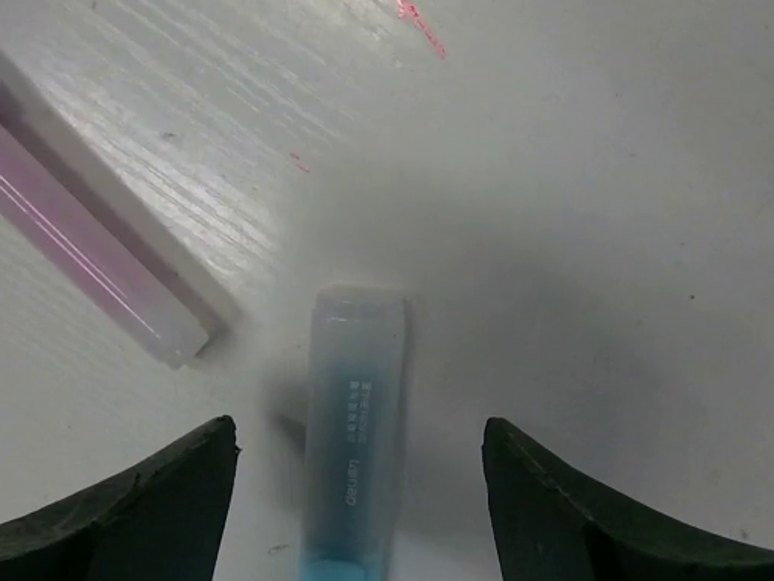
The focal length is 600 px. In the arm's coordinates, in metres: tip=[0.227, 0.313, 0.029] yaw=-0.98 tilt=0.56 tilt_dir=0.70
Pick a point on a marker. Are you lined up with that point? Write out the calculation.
Marker: at (358, 324)
Spot straight below the gripper: (361, 414)
Gap right in the picture ≈ -0.001 m
Gap up in the picture ≈ 0.024 m
Picture right, in the arm's axes = (cos(yaw), sin(yaw)) = (cos(-0.98), sin(-0.98)) = (0.557, -0.830)
Picture up, in the arm's axes = (-sin(yaw), cos(yaw)) = (0.830, 0.557)
Move = gap right × picture right + gap up × picture up = -0.001 × (0.557, -0.830) + 0.024 × (0.830, 0.557) = (0.019, 0.014) m
Target = tip + move = (0.227, 0.313) + (0.019, 0.014) = (0.246, 0.327) m
Distance to move = √(0.019² + 0.014²) = 0.024 m
Lined up (within 0.02 m)? 0.024 ≥ 0.02, so no
